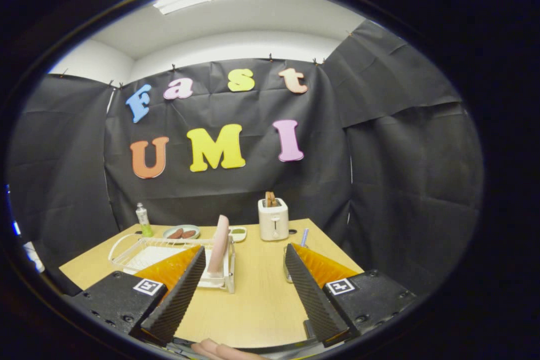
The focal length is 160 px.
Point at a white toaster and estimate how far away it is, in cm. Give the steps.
Pixel: (273, 220)
Endpoints: (259, 220), (288, 218)
Size in pixels = √((288 − 259)² + (220 − 218)²) = 29 px
Physical size ≈ 12.3 cm
Distance = focal length × physical size / size in pixels = 160 × 12.3 / 29 = 67.9 cm
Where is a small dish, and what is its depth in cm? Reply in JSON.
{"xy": [238, 232], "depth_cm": 76.1}
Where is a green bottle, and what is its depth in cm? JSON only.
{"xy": [143, 220], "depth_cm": 68.7}
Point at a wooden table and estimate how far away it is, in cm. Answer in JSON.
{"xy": [255, 295], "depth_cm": 32.1}
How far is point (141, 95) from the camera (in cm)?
85.9
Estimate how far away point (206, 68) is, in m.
0.868
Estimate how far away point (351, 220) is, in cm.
95.0
